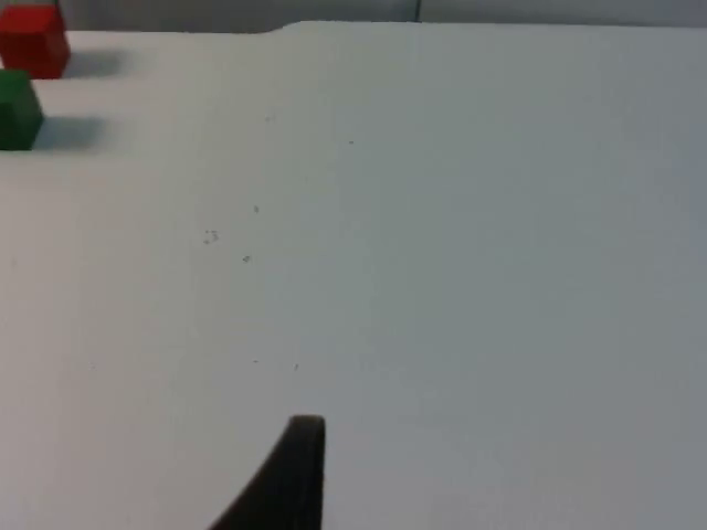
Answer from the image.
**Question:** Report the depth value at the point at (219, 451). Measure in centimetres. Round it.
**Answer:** Roughly 41 cm from the viewpoint.

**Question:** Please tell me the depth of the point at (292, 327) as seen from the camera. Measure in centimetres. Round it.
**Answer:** I'd estimate 47 cm.

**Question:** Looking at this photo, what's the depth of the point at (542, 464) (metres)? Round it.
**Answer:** 0.41 m.

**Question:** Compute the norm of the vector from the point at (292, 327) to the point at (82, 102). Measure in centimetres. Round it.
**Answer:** Estimated: 34 cm.

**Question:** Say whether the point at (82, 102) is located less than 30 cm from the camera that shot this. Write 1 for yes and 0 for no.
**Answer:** 0

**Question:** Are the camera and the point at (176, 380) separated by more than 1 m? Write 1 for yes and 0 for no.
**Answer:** 0

